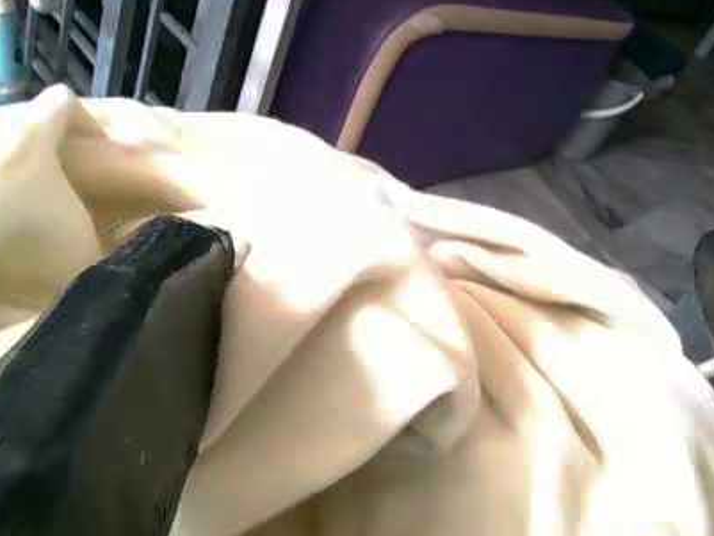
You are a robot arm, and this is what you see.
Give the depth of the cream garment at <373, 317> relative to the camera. 0.099 m
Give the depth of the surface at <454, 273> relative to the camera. 0.136 m
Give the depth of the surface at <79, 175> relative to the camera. 0.115 m
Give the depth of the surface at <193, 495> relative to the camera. 0.095 m
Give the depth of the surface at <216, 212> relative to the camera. 0.112 m
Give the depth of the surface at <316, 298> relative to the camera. 0.095 m
